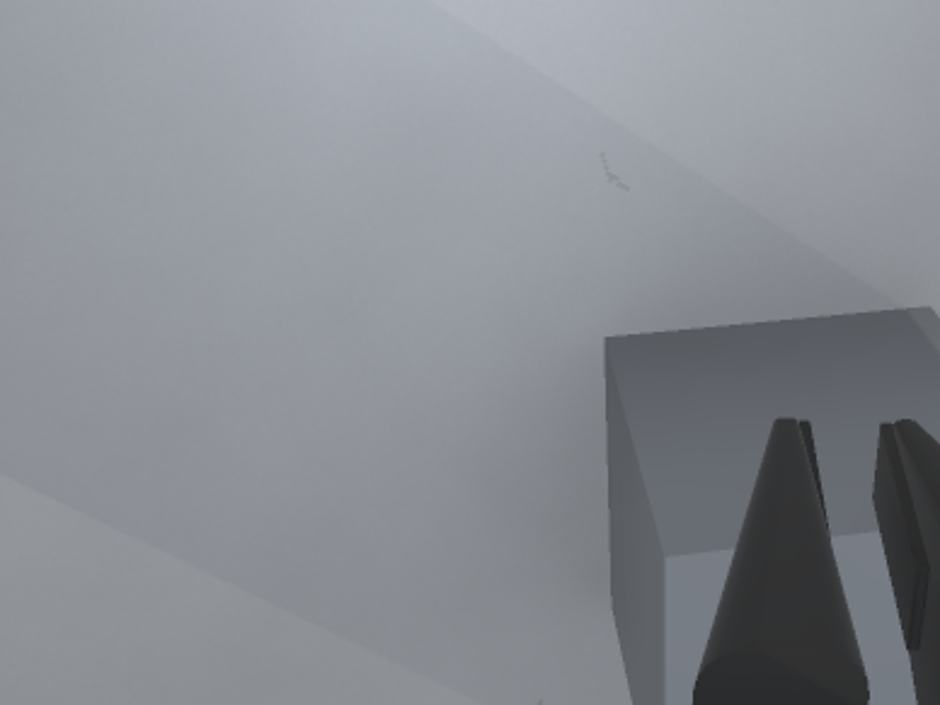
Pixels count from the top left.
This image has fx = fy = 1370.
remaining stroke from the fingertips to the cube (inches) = 1.4
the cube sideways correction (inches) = 0.5 to the left
